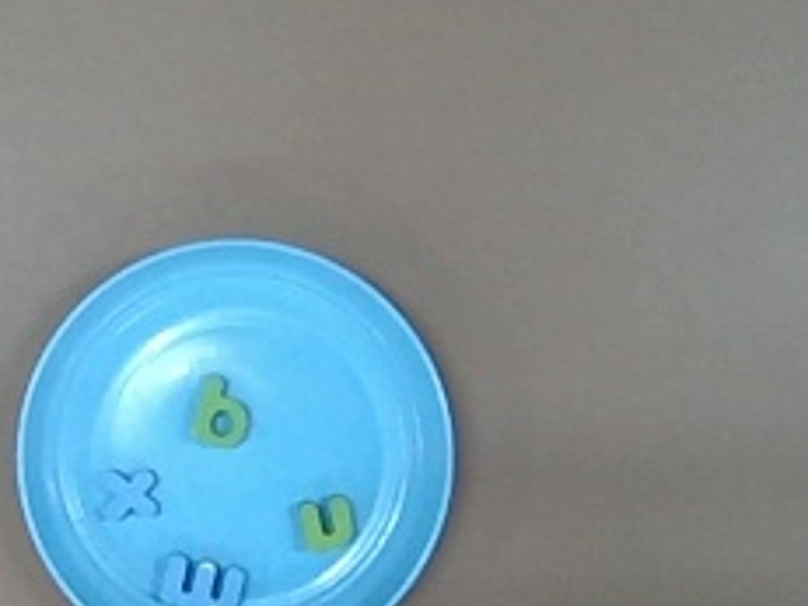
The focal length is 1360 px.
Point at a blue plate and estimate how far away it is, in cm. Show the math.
Position in the image: (236, 418)
Edge pixels: (19, 458), (452, 458)
Size in pixels = 452 - 19 = 433 px
Actual size ≈ 19.9 cm
Distance = focal length · actual size / size in pixels = 1360 · 19.9 / 433 = 62.5 cm
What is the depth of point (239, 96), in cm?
63.9
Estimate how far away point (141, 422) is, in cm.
64.0
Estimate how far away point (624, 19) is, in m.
0.639
